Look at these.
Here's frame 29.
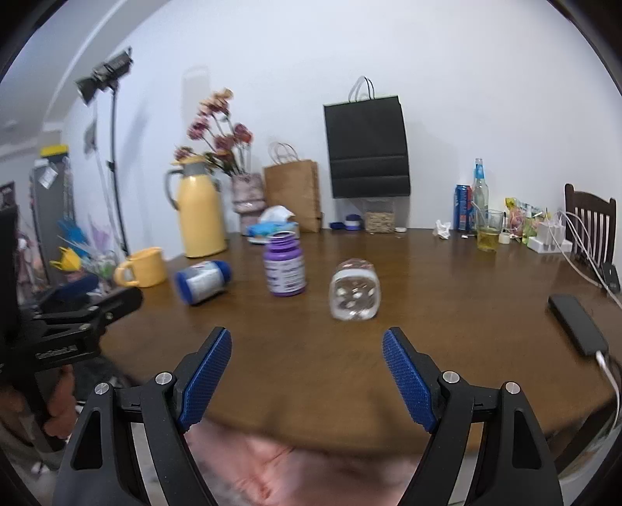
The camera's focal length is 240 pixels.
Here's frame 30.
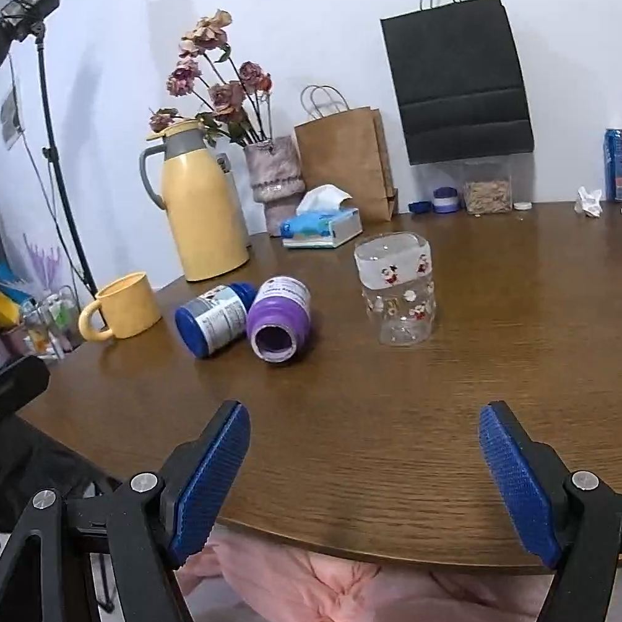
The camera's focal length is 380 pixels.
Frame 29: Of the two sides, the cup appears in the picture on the left.
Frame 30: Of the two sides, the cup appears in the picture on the left.
